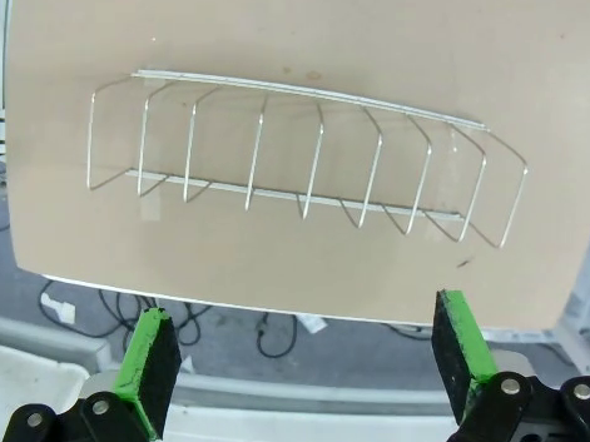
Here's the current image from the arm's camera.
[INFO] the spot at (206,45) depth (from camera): 35.1 centimeters
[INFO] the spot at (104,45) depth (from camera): 35.0 centimeters
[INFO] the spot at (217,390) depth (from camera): 162.4 centimeters
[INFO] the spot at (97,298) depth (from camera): 150.5 centimeters
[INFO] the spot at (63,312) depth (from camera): 153.3 centimeters
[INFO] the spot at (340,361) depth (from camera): 157.8 centimeters
